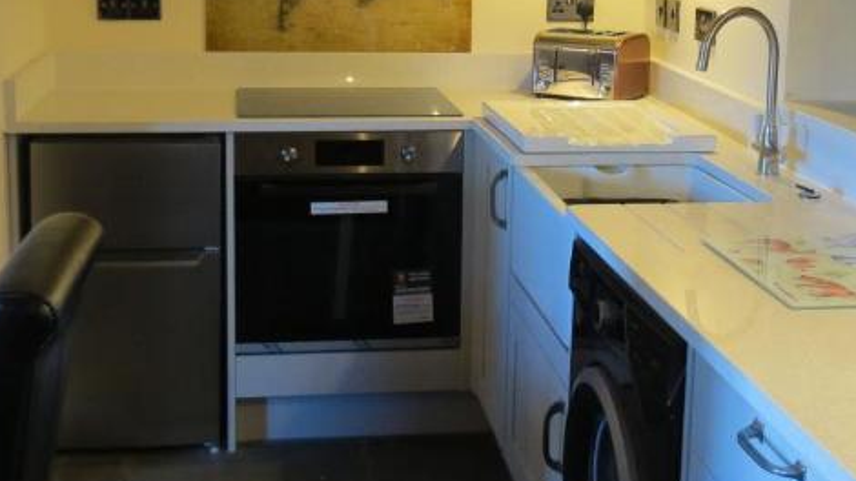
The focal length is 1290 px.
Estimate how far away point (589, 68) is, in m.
3.79
